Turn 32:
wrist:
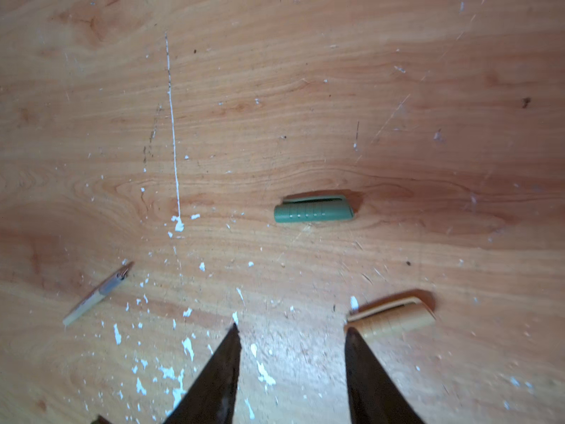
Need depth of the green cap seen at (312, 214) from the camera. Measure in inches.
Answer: 6.7 inches.
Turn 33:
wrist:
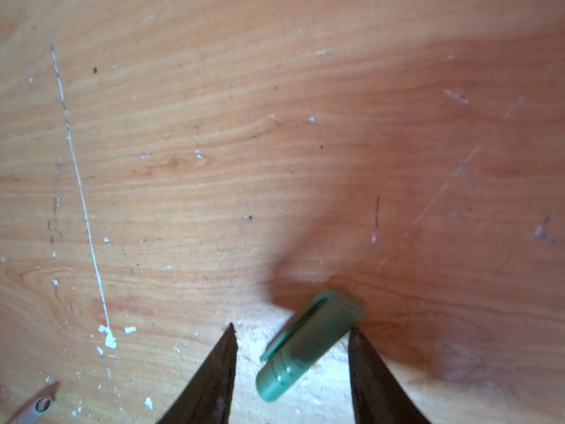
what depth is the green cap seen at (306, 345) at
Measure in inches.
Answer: 3.8 inches.
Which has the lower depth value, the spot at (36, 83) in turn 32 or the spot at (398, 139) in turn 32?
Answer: The spot at (398, 139) in turn 32.
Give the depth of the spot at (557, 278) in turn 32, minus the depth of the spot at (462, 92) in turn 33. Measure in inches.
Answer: 2.0 inches.
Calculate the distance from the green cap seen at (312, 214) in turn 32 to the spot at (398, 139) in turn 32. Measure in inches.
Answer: 3.0 inches.
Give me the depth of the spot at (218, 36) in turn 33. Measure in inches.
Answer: 4.2 inches.
